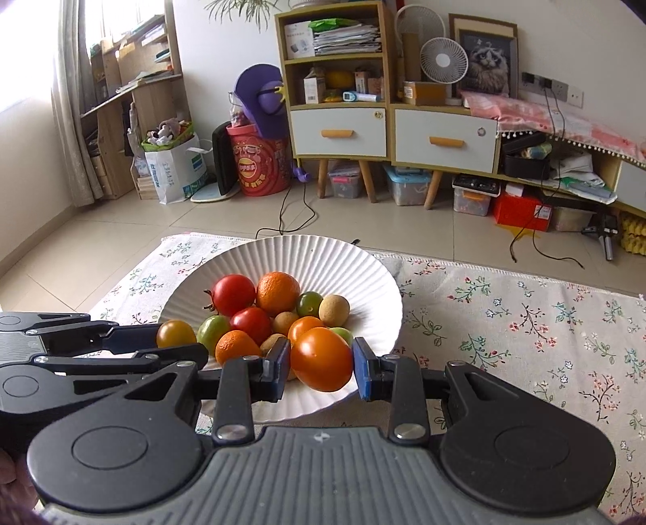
[request] Report the depth value at the floral table seen at (525, 323). A rough figure will do.
[reply] about 24 centimeters
[request] Not the pixel distance, the real one: how far is the floral table seen at (525, 323) from the orange tomato seen at (321, 358)? A rough figure will do.
[reply] about 23 centimeters
[request] Which is more close to camera, the orange tomato seen at (321, 358) or point (522, 397)?
[reply] point (522, 397)
[request] Distance of point (228, 177) from the lens? A rough figure will do.
[reply] about 128 centimeters
[request] Distance between point (228, 177) and point (445, 181) please
A rough figure will do.
[reply] about 93 centimeters
[request] Could you check which is nearer to the camera, point (179, 291) or point (343, 44)?
[reply] point (179, 291)
